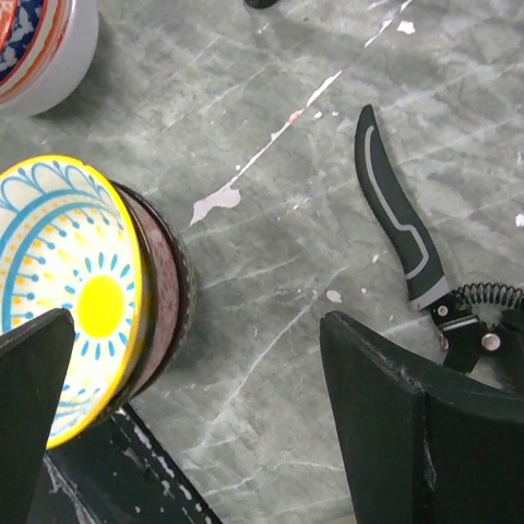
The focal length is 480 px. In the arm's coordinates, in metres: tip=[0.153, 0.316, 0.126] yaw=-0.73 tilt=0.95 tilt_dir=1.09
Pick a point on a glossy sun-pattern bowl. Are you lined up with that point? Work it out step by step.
Glossy sun-pattern bowl: pixel (46, 253)
Going straight down, the gripper lands at: (273, 300)
Error right in the image ~ -0.107 m
Error up in the image ~ 0.025 m
Image right, in the arm's axes = (cos(yaw), sin(yaw)) = (cos(-0.73), sin(-0.73)) = (0.745, -0.667)
Image up, in the arm's axes = (-sin(yaw), cos(yaw)) = (0.667, 0.745)
Move = error right * image right + error up * image up = -0.107 * (0.745, -0.667) + 0.025 * (0.667, 0.745) = (-0.063, 0.090) m
Goal = tip + move = (0.153, 0.316) + (-0.063, 0.090) = (0.090, 0.406) m
Distance to move = sqrt((-0.063)**2 + 0.090**2) = 0.110 m
Lined up (within 0.02 m)? 0.110 >= 0.02, so no
